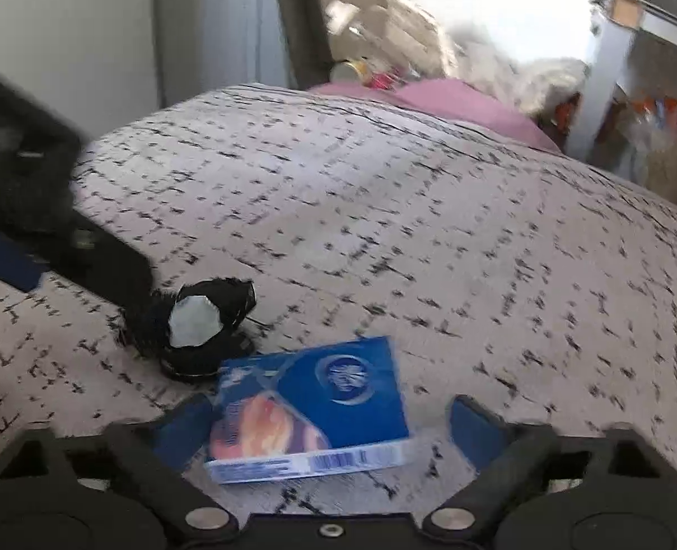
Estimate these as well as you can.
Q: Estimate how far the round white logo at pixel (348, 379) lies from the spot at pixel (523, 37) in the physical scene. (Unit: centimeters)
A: 93.1cm
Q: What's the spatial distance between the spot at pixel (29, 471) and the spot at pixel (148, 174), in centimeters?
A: 32.8cm
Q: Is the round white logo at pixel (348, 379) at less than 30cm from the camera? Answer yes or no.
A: Yes
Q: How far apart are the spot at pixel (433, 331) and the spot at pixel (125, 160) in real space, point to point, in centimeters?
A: 33.2cm
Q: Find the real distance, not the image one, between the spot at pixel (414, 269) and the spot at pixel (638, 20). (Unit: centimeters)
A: 42.2cm
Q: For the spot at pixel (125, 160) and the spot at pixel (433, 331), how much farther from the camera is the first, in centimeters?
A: 15.7cm
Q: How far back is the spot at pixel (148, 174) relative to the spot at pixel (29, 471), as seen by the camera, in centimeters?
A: 28.1cm
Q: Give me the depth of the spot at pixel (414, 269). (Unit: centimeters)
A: 24.9cm
